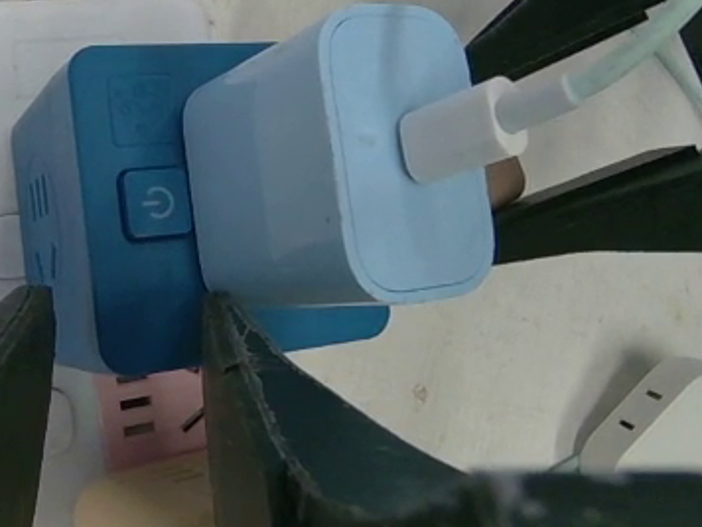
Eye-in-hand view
depth check: the surface at x=622, y=113 beyond the surface at x=428, y=168? True or false? -> true
how far the surface at x=26, y=397 from the surface at x=213, y=306
Tell me briefly. -> Roughly 1.3 inches in a straight line.
How far off is the surface at x=213, y=306 from whoever took this picture? Tell me briefly. -> Roughly 5.2 inches from the viewpoint.
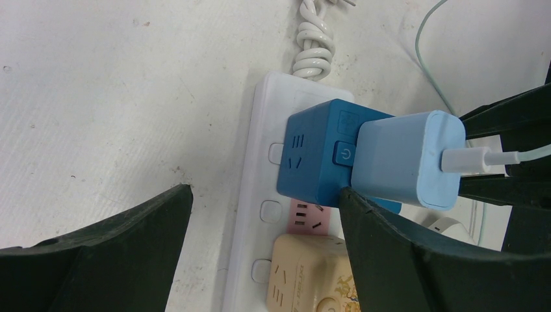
depth check: the surface at x=432, y=107 beyond the surface at x=291, y=218? True or false? -> true
how far the surface at x=432, y=107 from the surface at x=537, y=29
Tell me briefly. -> Roughly 8.3 inches in a straight line.
How far off is the surface at x=328, y=296 from whoever took this picture? Tell me briefly. -> Roughly 5.8 inches from the viewpoint.
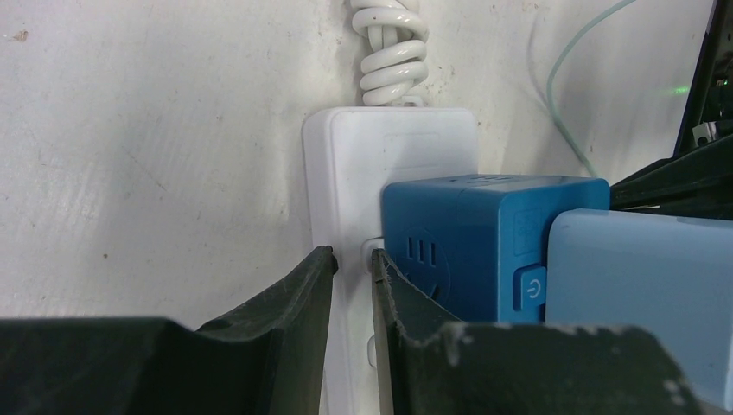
how far the surface at x=495, y=294 from the surface at x=550, y=285
Tell me briefly. -> Roughly 0.7 inches in a straight line.
How far off is the surface at x=69, y=119 from whoever took this picture? Tell me briefly. -> Roughly 5.0 inches from the viewpoint.
